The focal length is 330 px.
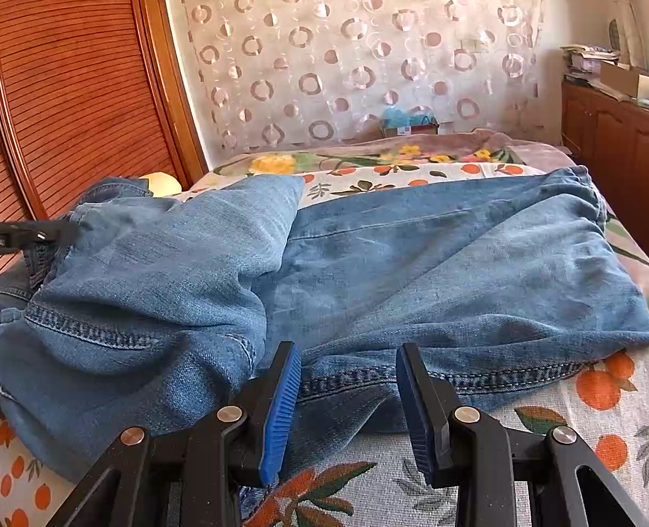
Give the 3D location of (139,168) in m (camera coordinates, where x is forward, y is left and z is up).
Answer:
(1.045, 0.666, 0.341)

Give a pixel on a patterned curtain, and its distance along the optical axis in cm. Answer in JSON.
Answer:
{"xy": [361, 36], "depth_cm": 155.5}

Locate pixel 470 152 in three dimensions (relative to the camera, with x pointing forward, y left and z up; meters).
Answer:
(1.073, -0.509, 0.395)

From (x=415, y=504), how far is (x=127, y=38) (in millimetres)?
1424

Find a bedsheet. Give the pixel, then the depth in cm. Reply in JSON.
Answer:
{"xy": [377, 504], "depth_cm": 10.0}

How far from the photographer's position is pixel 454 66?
1.530 metres

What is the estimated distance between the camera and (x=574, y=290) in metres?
0.155

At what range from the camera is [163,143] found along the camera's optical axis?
1166mm

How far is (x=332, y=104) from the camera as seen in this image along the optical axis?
5.996 feet

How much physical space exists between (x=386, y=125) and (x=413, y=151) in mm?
719

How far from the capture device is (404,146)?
119.2 cm

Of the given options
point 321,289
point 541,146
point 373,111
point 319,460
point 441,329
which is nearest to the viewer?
point 319,460

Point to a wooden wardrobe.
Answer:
(54, 63)

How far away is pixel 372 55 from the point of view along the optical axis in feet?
5.303

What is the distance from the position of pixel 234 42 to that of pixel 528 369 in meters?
2.184

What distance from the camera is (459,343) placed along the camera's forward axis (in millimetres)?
143

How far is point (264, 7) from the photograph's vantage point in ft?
5.008

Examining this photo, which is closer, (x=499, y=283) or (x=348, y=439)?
(x=348, y=439)

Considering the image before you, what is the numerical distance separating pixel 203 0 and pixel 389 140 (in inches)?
61.41

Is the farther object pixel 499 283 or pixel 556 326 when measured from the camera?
pixel 499 283
